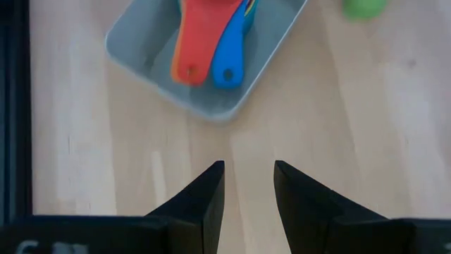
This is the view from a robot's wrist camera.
The lateral move that lines the hand up with the red handle seen at x=192, y=42 is 4.4 centimeters left.
I need to move sideways to line up with the blue handle seen at x=229, y=52, and the move is 0.9 centimeters left.
The fingertips would draw even with the blue handle seen at x=229, y=52 after a forward move of 13.3 centimeters.
Counting only the direction the gripper points, the red handle seen at x=192, y=42 is ahead of the jaw tips by 13.4 centimeters.
